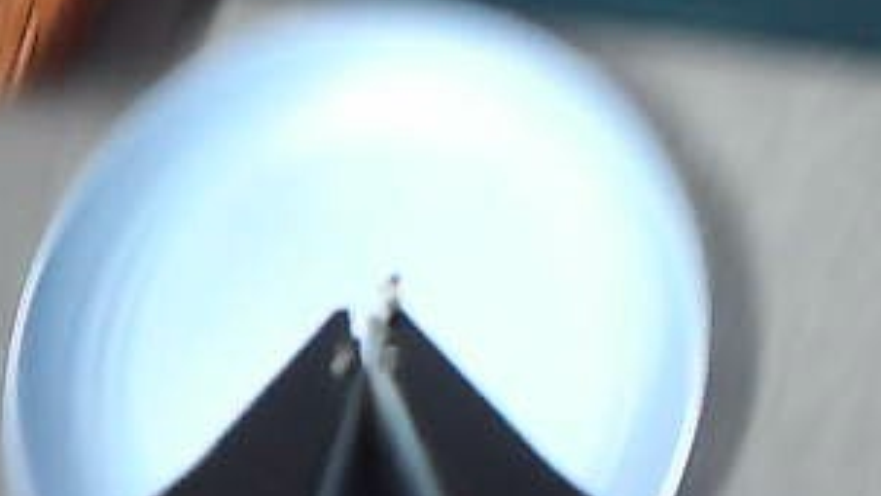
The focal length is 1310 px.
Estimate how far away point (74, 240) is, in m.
0.41
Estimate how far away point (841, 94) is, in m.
0.36
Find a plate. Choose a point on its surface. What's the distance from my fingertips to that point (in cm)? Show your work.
Where the fingertips would meet: pixel (366, 343), depth ≈ 13.4 cm
Plate: pixel (418, 138), depth ≈ 39.6 cm
Forward = object depth − fingertip depth = 39.6 − 13.4 = 26.2 cm
Right of the fingertips ≈ 1.6 cm
Down from the fingertips ≈ -1.1 cm
Straight-line distance = √(forward² + right² + down²) = √(26.2² + 1.6² + (-1.1)²) = 26.3 cm
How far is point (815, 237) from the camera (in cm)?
34.6
